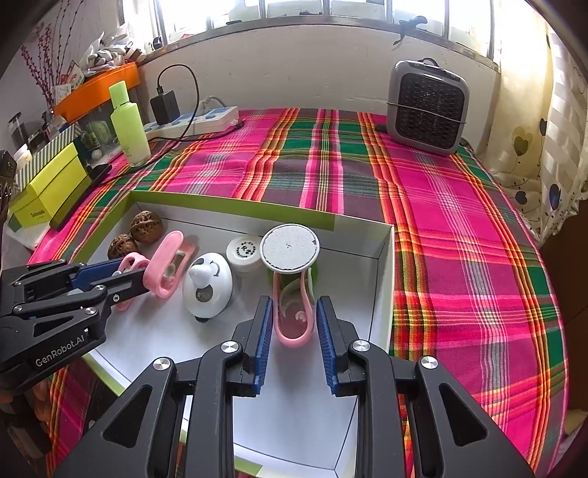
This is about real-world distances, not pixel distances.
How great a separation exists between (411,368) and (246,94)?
23.28 inches

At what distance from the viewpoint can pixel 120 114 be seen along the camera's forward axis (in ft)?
0.749

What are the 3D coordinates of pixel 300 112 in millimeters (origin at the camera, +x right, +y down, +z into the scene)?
(16, -258, 380)

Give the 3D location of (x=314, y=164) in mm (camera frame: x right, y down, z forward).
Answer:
(25, -92, 242)

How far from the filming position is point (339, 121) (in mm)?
340

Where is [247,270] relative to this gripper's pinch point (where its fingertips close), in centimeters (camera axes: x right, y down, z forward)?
(-3.0, -2.1, 1.2)

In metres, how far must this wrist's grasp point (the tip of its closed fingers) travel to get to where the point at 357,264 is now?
0.056

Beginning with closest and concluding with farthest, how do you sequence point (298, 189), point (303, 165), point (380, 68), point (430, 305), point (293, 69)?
point (430, 305), point (298, 189), point (303, 165), point (380, 68), point (293, 69)

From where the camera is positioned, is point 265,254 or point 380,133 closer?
point 265,254

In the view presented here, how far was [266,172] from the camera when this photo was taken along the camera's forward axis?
0.777 feet

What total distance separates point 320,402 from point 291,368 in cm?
2.6

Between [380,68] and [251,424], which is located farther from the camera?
[380,68]

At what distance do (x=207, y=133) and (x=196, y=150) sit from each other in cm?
7.0

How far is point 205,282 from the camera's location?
127mm

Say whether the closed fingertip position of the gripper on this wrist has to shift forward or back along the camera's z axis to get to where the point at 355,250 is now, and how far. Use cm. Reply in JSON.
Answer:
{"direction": "forward", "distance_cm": 2.7}

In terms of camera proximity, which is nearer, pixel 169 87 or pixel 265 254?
pixel 265 254

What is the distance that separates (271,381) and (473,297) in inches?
6.14

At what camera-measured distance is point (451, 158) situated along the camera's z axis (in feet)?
0.870

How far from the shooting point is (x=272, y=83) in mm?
428

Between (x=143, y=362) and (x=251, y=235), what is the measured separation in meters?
0.119

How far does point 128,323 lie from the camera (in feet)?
0.432

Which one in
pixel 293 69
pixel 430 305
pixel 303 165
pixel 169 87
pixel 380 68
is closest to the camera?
pixel 430 305

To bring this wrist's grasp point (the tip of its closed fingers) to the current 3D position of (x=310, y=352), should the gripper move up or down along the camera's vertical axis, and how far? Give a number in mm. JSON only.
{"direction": "down", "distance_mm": 24}

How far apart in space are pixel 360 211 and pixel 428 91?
20.9cm

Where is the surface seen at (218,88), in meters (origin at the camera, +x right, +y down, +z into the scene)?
(-0.185, -0.398, 0.444)

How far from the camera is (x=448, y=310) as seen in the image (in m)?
0.125

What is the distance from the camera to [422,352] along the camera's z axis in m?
0.112
